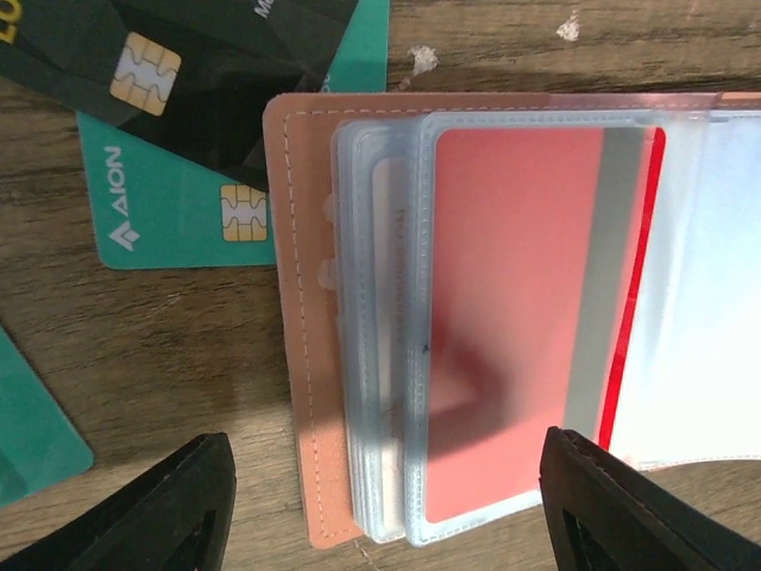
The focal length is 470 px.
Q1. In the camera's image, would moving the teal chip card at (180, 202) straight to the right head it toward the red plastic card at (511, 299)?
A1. Yes.

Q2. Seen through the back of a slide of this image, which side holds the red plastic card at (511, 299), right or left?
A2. Left.

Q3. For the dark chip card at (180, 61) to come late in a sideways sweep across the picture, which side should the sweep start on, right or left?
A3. Right.

